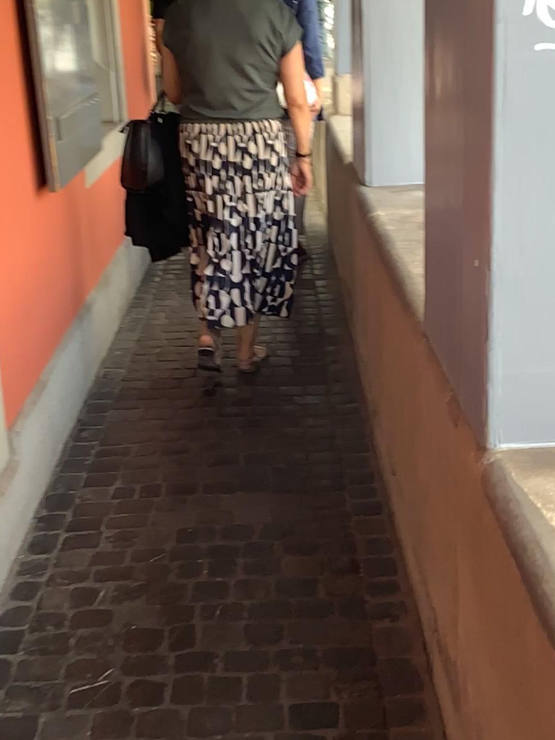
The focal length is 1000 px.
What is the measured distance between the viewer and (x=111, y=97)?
4.70 m

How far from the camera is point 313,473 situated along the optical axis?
3.06 m

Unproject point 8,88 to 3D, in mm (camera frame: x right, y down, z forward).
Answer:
(-755, -789, 2773)

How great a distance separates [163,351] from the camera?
4001 millimetres

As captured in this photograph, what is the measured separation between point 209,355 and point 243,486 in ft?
2.94

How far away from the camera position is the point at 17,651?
230 centimetres

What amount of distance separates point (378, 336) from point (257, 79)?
3.54 ft

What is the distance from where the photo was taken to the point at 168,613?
2413 millimetres

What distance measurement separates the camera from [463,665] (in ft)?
5.78

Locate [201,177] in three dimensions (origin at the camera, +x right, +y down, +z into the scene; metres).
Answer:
(-0.27, -0.67, 3.45)

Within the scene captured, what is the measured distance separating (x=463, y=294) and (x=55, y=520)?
160 centimetres

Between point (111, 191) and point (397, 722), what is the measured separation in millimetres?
2855

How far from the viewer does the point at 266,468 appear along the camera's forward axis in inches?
122

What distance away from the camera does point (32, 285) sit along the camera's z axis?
9.82 ft

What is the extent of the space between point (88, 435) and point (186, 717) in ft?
4.62

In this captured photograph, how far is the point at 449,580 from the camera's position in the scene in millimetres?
1805

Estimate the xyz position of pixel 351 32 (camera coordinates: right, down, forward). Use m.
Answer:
(0.26, -1.18, 3.42)
